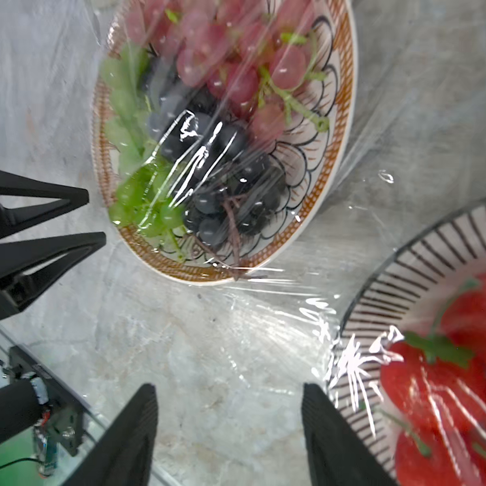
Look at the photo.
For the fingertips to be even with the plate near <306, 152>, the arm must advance 4.1 inches.
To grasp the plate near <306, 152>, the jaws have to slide right.
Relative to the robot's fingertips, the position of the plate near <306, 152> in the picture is higher.
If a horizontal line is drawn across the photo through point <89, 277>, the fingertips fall below it.
